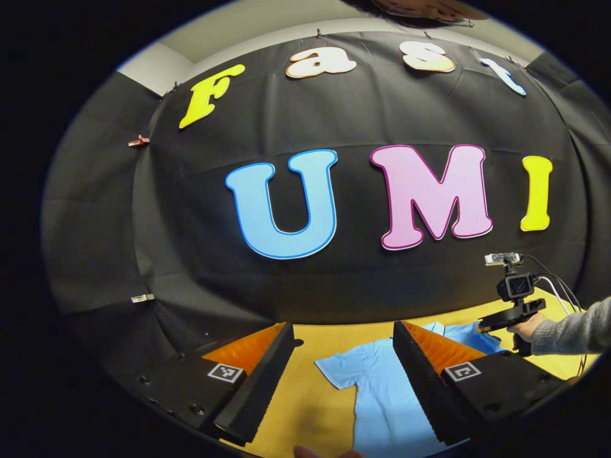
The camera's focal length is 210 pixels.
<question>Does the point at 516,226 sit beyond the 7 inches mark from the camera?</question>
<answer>Yes</answer>
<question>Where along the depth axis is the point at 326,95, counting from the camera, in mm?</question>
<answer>499 millimeters</answer>
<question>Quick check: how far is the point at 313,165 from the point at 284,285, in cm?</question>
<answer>41.7 centimeters</answer>
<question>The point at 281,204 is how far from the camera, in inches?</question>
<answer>22.2 inches</answer>
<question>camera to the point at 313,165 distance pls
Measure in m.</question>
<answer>0.524 meters</answer>
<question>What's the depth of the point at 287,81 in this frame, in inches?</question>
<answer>20.7 inches</answer>
